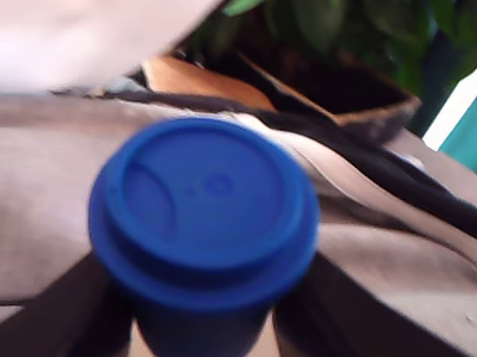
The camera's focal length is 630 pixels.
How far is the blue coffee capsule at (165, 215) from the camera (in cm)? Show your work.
Physical size: about 3.1 cm
Edge pixels: (102, 170), (281, 297)
Size in pixels = sqrt((281 - 102)^2 + (297 - 170)^2) = 219 px
Distance = focal length * physical size / size in pixels = 630 * 3.1 / 219 = 8.9 cm
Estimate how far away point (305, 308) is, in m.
0.097
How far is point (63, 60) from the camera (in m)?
0.310
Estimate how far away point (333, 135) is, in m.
0.384
